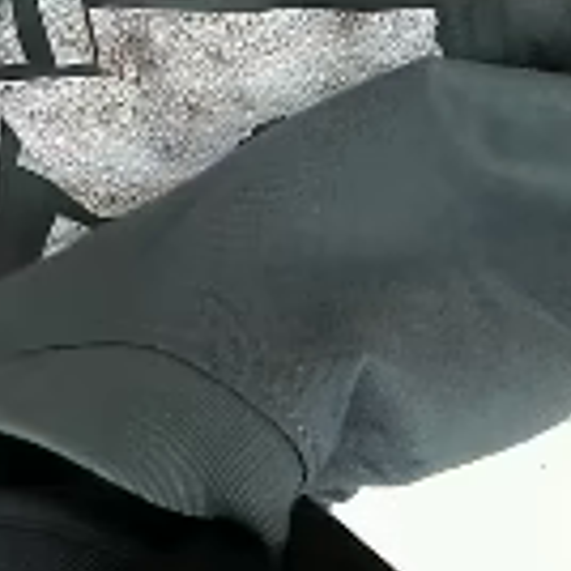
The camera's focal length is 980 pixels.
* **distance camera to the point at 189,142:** 33.1 centimeters
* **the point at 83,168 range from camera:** 33.9 centimeters
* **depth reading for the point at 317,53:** 31.5 centimeters
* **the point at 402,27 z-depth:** 30.9 centimeters
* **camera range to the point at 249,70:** 31.9 centimeters
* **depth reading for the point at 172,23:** 31.5 centimeters
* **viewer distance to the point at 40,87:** 32.8 centimeters
